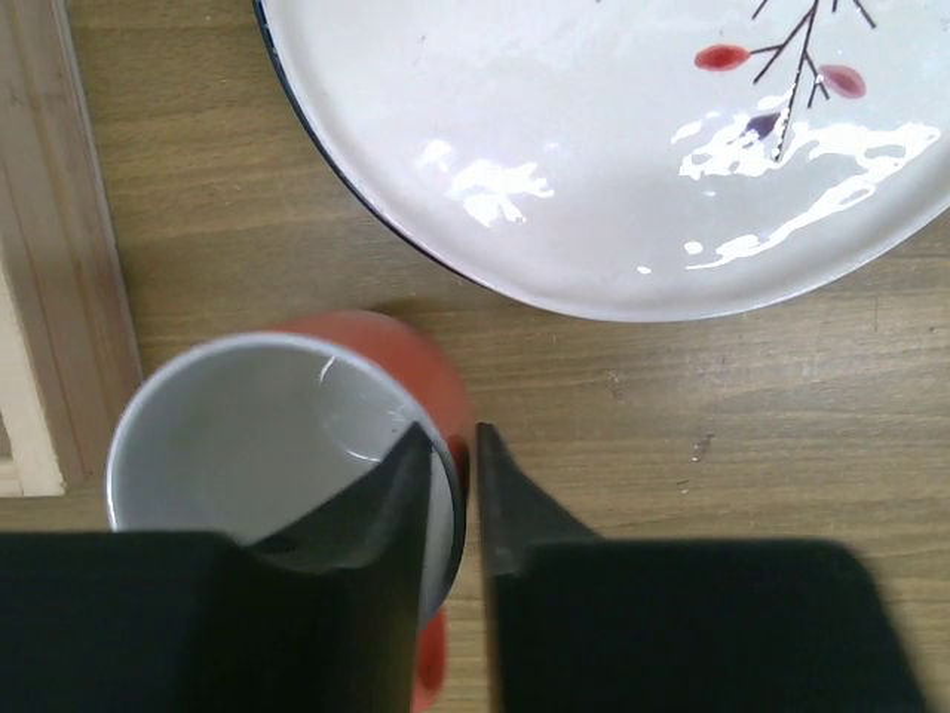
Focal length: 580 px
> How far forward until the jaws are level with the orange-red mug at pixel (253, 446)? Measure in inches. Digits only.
0.5
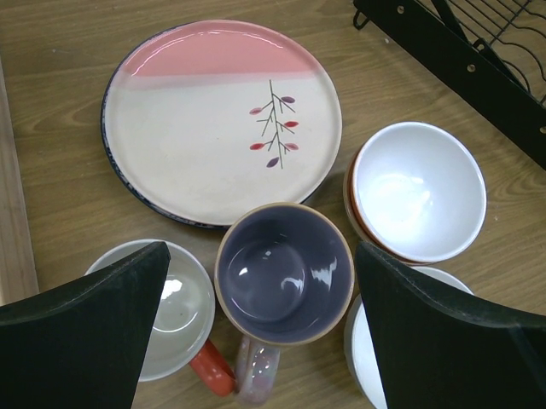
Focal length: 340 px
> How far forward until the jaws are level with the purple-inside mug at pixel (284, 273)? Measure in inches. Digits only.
2.8
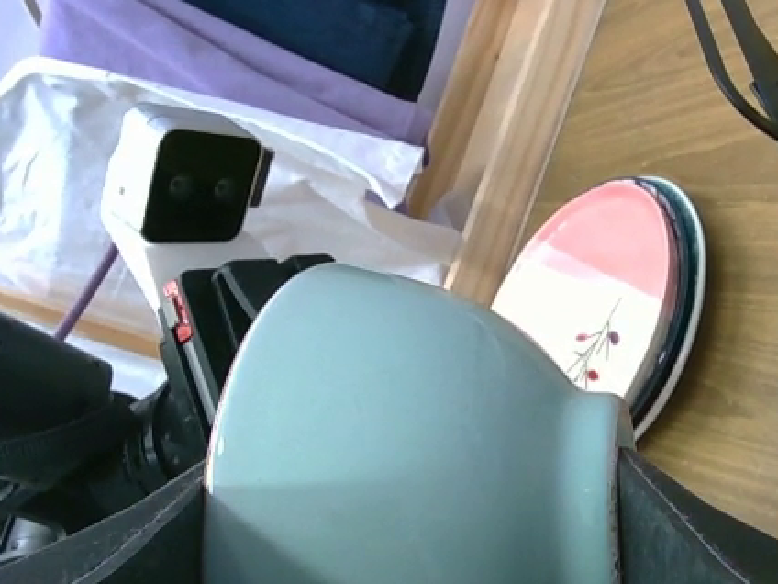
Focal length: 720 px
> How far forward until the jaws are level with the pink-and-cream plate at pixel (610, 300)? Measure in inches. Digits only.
9.6
